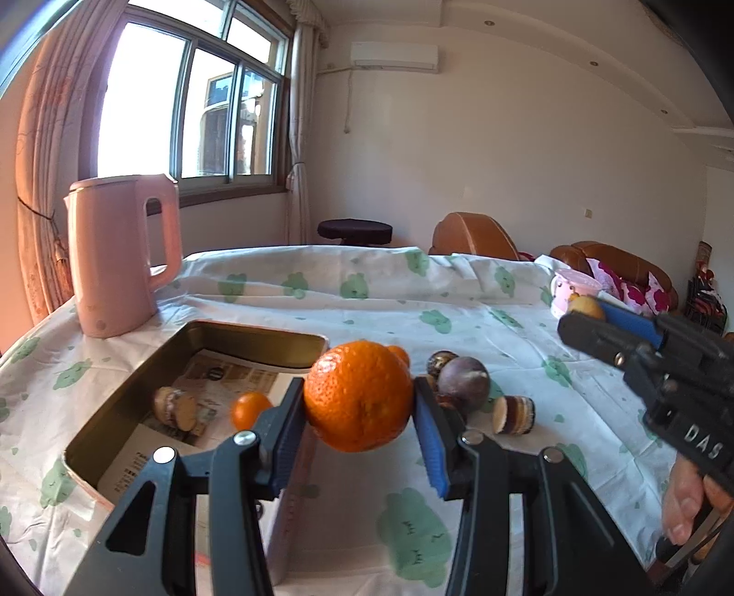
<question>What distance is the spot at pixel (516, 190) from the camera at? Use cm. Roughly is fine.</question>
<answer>208</answer>
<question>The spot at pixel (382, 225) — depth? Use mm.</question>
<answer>2177</answer>
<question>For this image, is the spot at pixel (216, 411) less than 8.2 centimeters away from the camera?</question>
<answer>No.</answer>
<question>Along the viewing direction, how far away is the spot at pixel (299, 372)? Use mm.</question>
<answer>257</answer>
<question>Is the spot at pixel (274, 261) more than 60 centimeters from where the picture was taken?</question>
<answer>No.</answer>
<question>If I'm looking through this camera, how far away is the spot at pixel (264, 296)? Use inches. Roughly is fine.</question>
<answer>15</answer>
